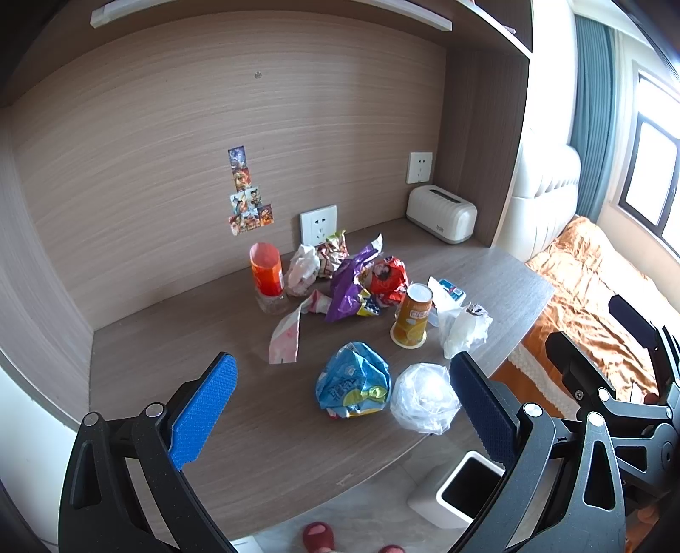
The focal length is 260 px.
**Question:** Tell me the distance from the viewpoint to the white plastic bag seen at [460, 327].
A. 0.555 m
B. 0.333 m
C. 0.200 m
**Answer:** B.

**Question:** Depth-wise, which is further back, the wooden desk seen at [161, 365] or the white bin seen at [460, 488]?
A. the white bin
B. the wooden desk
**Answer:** A.

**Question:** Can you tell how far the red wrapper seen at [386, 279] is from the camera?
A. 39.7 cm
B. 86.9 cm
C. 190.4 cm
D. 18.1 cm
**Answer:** A.

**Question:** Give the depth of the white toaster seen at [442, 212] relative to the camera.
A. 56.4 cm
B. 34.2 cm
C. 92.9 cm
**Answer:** A.

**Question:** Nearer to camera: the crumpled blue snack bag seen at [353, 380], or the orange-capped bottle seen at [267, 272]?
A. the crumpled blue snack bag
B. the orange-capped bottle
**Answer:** A.

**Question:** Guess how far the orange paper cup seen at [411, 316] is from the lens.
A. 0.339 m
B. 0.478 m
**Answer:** A.

